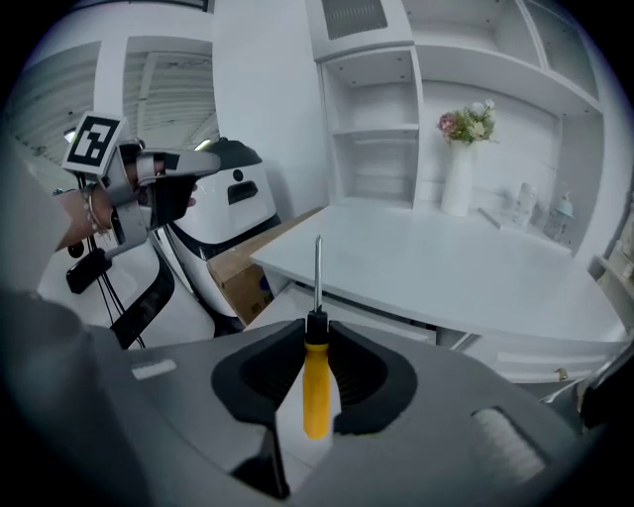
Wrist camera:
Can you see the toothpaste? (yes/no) No.
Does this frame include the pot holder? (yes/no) No.
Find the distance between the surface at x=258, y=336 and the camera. 7.6 centimetres.
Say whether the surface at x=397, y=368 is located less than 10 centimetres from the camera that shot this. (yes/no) Yes.
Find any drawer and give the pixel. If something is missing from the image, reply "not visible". x=279, y=303
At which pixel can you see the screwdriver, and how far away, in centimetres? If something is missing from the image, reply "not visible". x=315, y=388, 9.4 centimetres
